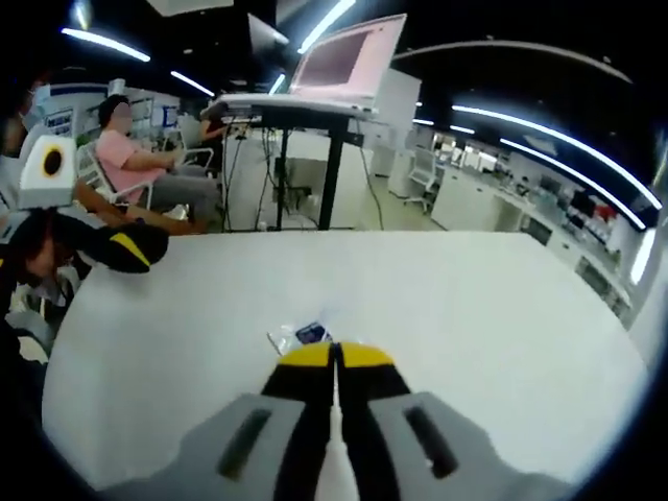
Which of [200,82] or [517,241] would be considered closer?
[517,241]

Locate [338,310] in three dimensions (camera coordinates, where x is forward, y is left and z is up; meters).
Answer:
(0.188, -0.005, -0.055)

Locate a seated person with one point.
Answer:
(130, 162)

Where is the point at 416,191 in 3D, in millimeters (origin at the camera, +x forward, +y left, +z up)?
(3108, -1278, 856)

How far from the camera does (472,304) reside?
0.715 ft

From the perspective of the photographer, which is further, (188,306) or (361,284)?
(361,284)

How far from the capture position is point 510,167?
3238mm

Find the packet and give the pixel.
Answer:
[302, 335]

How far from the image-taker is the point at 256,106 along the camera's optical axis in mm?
224

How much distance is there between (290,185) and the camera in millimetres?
1913

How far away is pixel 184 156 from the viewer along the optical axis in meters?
1.491

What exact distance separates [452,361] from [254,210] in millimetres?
1678

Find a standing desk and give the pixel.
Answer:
(292,111)

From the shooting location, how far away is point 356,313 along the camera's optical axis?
0.615 ft

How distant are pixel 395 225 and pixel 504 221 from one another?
145.6 cm

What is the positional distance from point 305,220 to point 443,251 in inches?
61.45

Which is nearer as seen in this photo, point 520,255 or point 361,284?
point 361,284

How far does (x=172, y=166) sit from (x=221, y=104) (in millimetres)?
1421

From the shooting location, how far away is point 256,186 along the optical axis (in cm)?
152.7

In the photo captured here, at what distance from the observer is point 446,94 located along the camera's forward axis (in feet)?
11.555
